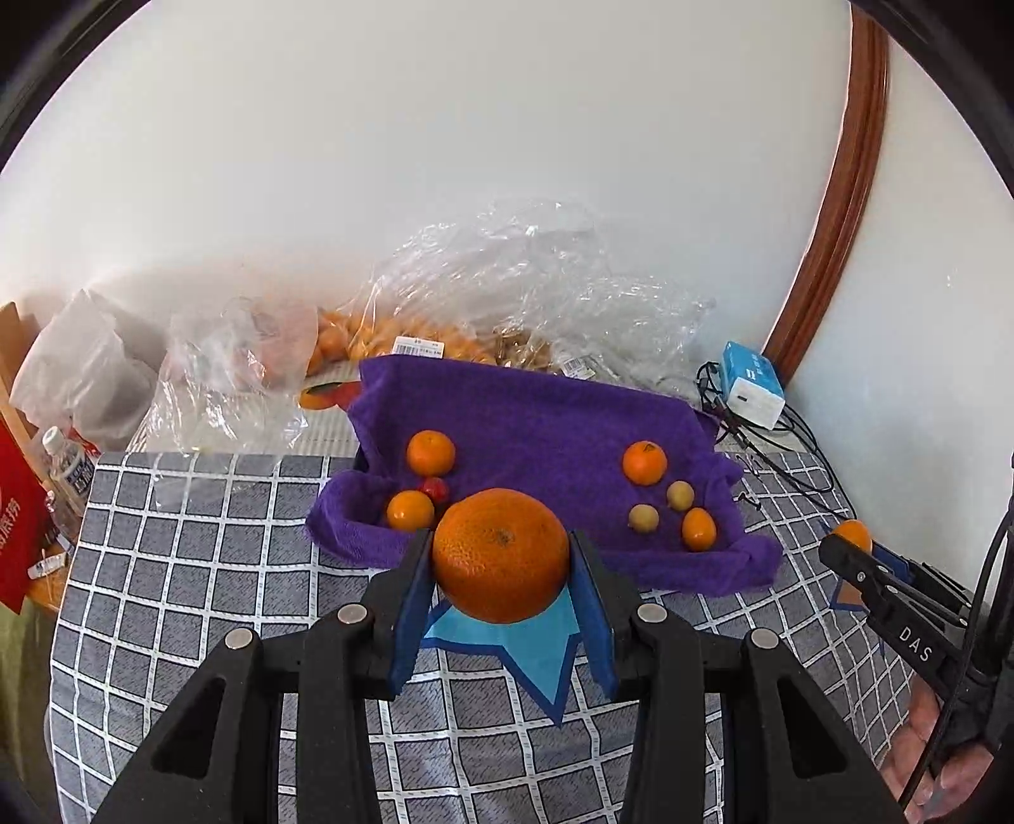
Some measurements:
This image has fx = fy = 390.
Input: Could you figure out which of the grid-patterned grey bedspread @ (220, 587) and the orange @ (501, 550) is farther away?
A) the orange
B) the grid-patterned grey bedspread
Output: B
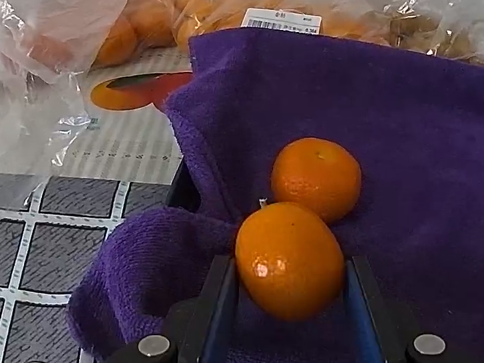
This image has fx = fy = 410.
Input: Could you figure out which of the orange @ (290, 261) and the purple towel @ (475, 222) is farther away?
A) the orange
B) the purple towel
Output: B
